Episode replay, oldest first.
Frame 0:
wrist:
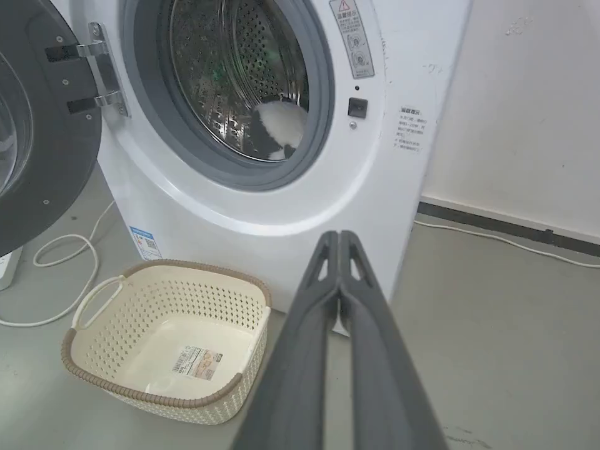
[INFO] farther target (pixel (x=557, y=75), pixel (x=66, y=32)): Pixel (x=557, y=75).
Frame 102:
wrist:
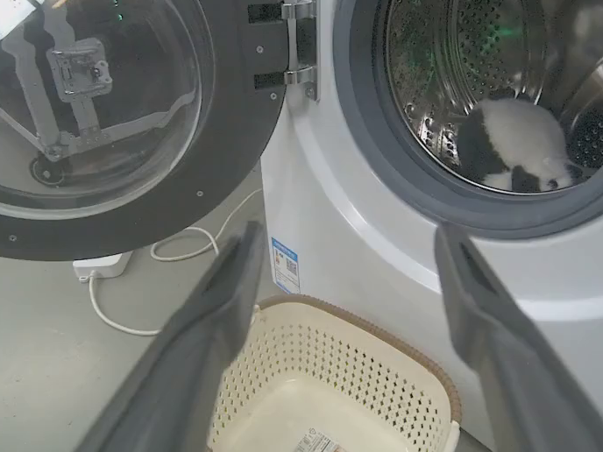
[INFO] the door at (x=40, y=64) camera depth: 15.0 inches.
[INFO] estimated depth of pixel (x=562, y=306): 15.4 inches.
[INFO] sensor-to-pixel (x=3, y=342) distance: 31.0 inches.
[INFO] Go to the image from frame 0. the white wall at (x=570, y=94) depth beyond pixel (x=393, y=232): 8.2 inches.
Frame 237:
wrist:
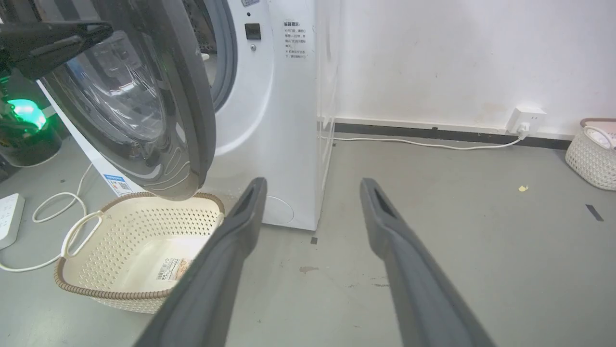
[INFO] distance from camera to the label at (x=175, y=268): 22.5 inches.
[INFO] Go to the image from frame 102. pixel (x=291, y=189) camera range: 25.2 inches.
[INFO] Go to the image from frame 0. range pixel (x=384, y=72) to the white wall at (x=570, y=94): 25.1 inches.
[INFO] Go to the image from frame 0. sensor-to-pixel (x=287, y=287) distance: 24.1 inches.
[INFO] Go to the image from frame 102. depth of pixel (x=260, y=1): 17.9 inches.
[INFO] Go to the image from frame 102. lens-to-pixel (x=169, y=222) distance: 22.1 inches.
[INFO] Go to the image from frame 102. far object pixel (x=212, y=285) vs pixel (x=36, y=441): Pixel (x=36, y=441).
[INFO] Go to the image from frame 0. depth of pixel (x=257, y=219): 21.9 inches.
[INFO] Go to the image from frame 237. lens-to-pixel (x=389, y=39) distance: 30.0 inches.
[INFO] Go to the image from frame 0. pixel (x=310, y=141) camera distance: 16.4 inches.
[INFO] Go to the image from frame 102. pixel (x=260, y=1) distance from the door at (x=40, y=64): 8.7 inches.
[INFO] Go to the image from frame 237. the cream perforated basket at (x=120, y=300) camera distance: 15.7 inches.
